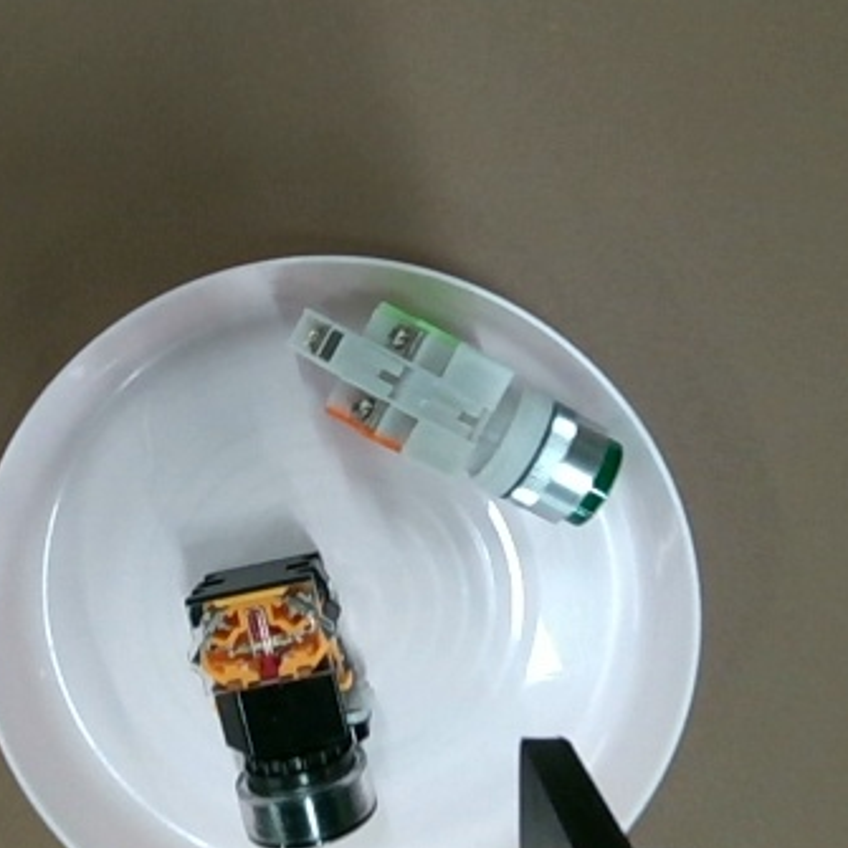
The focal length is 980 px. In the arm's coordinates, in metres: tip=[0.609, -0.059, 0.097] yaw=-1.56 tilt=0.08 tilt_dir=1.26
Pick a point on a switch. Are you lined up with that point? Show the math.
Switch: at (282, 697)
Going straight down, the gripper lands at: (271, 619)
Gap right in the picture ≈ 0.003 m
Gap up in the picture ≈ -0.019 m
Picture right, in the arm's axes = (cos(yaw), sin(yaw)) = (cos(-1.56), sin(-1.56)) = (0.011, -1.000)
Picture up, in the arm's axes = (-sin(yaw), cos(yaw)) = (1.000, 0.011)
Move = gap right × picture right + gap up × picture up = 0.003 × (0.011, -1.000) + (-0.019) × (1.000, 0.011) = (-0.019, -0.003) m
Goal = tip + move = (0.609, -0.059) + (-0.019, -0.003) = (0.590, -0.062) m
Length of the move = √((-0.019)² + (-0.003)²) = 0.019 m
Lined up (within 0.02 m)? 0.019 < 0.02, so yes
